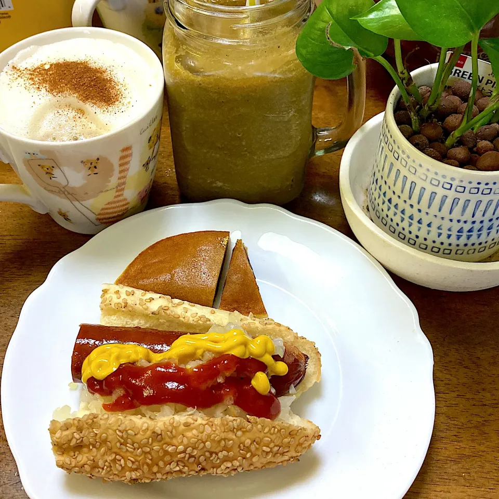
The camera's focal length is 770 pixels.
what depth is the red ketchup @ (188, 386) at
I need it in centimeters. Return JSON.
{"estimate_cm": 39.6}
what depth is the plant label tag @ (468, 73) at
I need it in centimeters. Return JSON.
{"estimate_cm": 46.7}
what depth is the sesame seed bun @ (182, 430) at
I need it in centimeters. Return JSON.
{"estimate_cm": 39.4}
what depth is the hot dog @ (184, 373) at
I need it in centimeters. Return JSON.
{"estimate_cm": 39.7}
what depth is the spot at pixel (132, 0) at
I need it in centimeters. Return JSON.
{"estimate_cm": 52.1}
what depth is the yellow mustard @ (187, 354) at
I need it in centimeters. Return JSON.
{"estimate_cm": 40.2}
